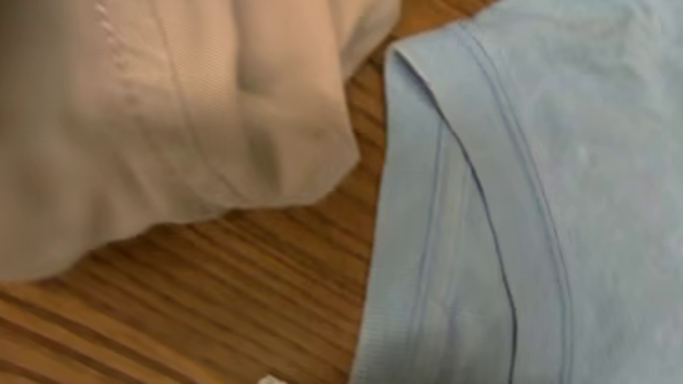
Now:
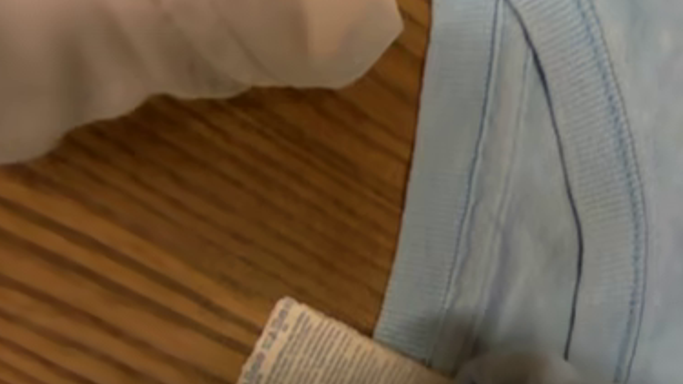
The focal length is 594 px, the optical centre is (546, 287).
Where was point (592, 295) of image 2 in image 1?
[527, 368]
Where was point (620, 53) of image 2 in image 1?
[545, 165]
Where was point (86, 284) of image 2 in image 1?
[85, 370]
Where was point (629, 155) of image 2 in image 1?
[555, 248]
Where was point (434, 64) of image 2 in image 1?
[389, 178]
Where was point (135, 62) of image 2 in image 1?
[147, 202]
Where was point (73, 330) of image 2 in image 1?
out of view
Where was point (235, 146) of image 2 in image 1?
[220, 249]
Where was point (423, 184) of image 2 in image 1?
[379, 277]
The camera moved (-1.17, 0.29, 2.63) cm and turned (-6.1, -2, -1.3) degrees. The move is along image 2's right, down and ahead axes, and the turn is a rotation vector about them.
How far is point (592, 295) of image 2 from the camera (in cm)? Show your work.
Same point in image 1: (527, 368)
Lens distortion: small
With the camera's turn undone = (527, 368) rotated by (6.1, 2, 1.3) degrees = (547, 304)
Disparity in x = 547 - 592 = -45 px
Pixels from centre = 547 - 546 = 1 px
Depth = (focal length · move right - pixels from centre · move ahead) / disparity = (594 · (-1.17) - 1 · 2.63) / (-45) = (-694.98 - 2.63) / (-45) = -697.61 / (-45) = 15.5 cm
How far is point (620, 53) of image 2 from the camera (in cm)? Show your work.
Same point in image 1: (545, 165)
Lens distortion: small
With the camera's turn undone = (545, 165) rotated by (6.1, 2, 1.3) degrees = (570, 98)
Disparity in x = 570 - 620 = -50 px
Pixels from centre = 570 - 546 = 24 px
Depth = (focal length · move right - pixels from centre · move ahead) / disparity = (594 · (-1.17) - 24 · 2.63) / (-50) = (-694.98 - 63.12) / (-50) = -758.1 / (-50) = 15.2 cm
